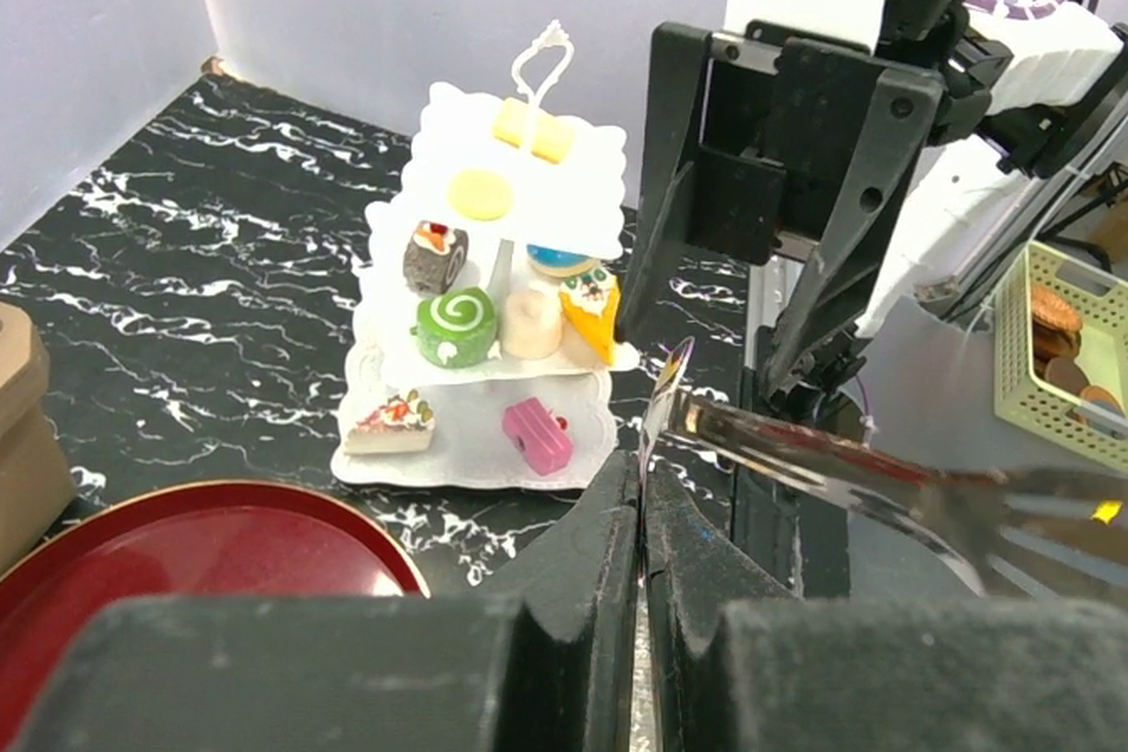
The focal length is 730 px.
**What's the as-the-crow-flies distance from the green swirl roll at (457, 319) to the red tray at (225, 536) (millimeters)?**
244

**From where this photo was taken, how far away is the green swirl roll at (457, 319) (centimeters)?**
53.2

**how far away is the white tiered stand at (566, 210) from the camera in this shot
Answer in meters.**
0.495

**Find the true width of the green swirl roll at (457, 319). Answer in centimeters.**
5.8

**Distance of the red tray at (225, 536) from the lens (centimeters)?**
54.7

